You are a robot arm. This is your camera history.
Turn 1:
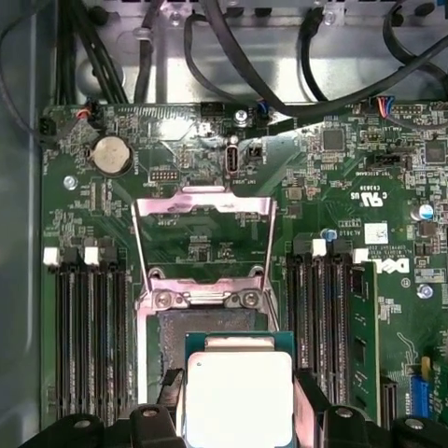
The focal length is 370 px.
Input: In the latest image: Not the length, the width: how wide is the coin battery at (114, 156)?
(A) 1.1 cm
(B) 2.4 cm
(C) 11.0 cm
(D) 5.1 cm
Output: (B) 2.4 cm
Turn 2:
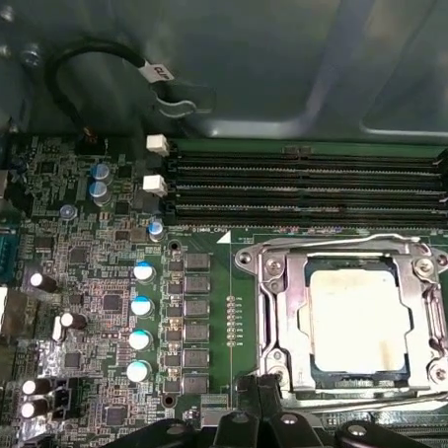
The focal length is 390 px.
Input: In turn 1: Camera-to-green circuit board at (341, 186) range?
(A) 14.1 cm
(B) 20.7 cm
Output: (B) 20.7 cm
